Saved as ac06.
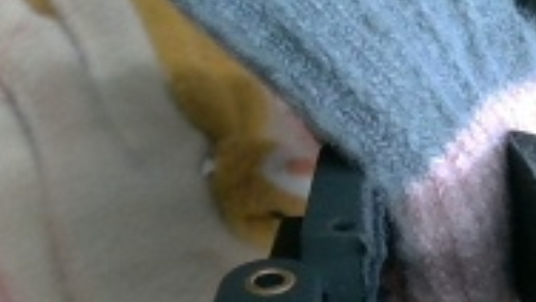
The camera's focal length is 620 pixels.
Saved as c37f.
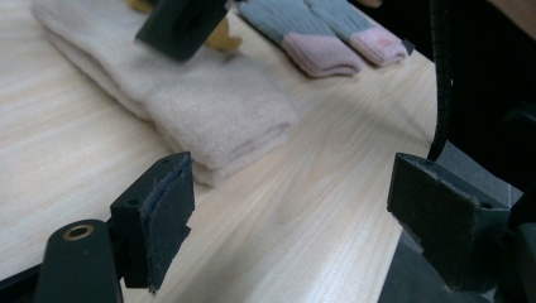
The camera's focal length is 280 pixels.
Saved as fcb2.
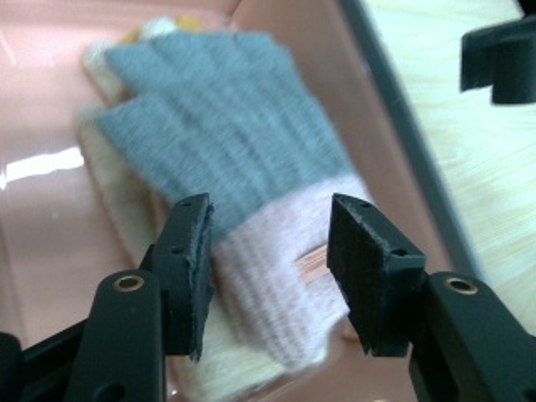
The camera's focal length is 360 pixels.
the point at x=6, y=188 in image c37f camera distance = 11.8 cm.
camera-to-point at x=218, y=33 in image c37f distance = 17.4 cm.
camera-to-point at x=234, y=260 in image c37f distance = 13.5 cm.
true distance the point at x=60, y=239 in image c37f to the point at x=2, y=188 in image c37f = 9.1 cm.
